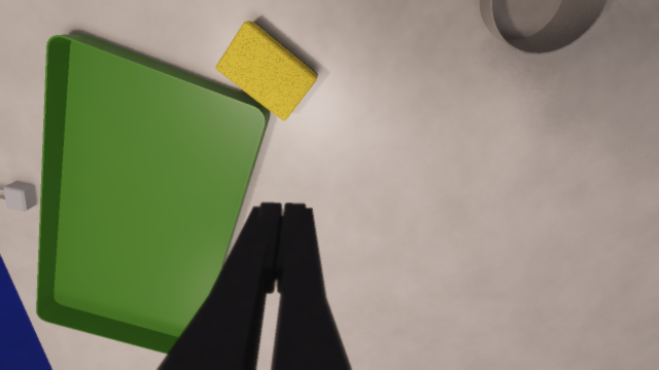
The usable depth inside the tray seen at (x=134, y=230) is 3.1 cm.
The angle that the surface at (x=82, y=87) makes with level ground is 0 deg.
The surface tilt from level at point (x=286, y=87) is 0 deg.
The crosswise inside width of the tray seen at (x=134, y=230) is 21.8 cm.
